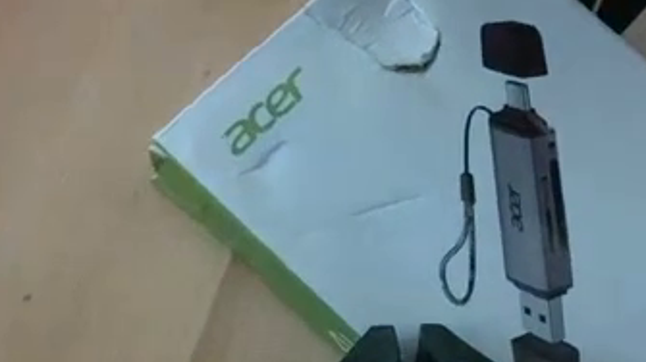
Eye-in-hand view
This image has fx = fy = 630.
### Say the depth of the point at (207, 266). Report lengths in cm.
12.4 centimetres

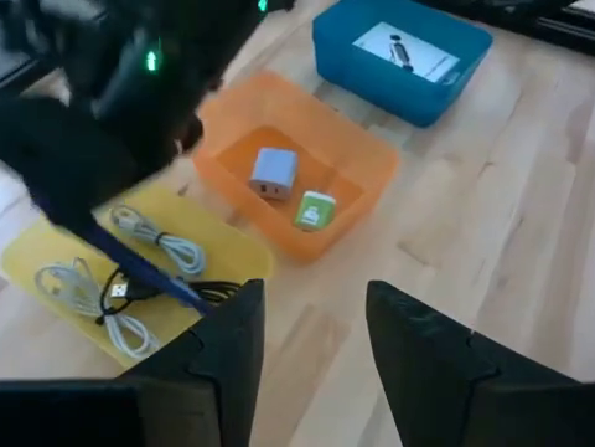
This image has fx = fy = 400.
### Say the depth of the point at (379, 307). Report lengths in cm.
9.4 centimetres

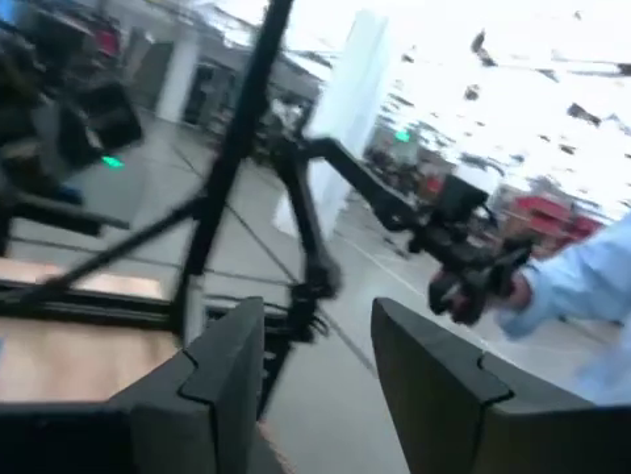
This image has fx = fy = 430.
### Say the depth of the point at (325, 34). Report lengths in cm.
435.2 centimetres

